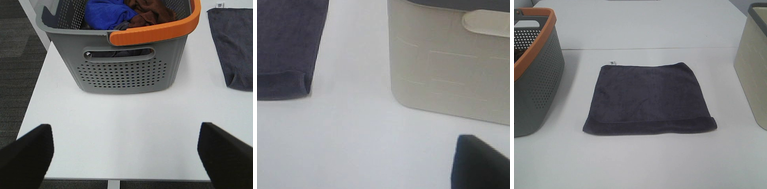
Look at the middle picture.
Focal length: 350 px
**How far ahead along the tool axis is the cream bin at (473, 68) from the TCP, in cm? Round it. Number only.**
23

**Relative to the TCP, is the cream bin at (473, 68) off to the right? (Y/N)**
Y

